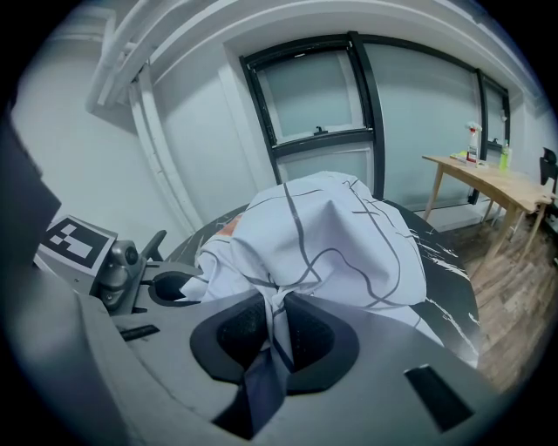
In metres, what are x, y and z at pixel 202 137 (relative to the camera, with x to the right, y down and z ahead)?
(-0.559, -0.625, 0.784)

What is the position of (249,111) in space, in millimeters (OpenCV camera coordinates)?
(-203, -775, 741)

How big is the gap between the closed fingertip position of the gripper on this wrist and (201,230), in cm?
50.9

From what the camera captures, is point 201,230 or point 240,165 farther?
point 240,165

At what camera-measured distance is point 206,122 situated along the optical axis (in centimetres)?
72.2

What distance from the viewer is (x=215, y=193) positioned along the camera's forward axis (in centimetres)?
103.6

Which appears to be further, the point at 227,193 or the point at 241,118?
the point at 227,193

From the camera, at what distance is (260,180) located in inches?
35.99

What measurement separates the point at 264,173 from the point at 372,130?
3.002 ft

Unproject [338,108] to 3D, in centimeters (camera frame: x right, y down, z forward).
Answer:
(47.2, -90.2, 79.1)

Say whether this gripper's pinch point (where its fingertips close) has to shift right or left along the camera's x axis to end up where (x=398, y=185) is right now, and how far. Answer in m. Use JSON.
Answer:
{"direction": "right", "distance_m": 1.143}

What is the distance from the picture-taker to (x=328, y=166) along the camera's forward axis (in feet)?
3.472

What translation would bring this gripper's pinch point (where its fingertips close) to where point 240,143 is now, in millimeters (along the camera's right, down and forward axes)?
(-254, -585, 680)

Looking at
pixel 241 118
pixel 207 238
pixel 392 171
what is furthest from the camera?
pixel 392 171

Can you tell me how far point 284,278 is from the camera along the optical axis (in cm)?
9.6

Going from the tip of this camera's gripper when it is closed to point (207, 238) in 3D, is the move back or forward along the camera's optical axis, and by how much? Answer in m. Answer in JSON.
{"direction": "forward", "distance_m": 0.329}

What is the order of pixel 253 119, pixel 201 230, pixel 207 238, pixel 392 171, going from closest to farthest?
pixel 207 238 → pixel 201 230 → pixel 253 119 → pixel 392 171

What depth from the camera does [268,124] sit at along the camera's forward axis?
0.913 m

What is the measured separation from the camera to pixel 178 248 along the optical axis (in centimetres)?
42.4

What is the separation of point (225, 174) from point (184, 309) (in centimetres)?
102.4

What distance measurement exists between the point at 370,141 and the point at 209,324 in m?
1.314

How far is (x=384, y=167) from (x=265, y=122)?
1.046 m

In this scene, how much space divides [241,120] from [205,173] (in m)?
0.506

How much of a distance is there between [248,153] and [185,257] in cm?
74.1

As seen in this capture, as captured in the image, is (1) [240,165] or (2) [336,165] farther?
(2) [336,165]

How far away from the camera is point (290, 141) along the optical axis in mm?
989

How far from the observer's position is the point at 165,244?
41.26 inches
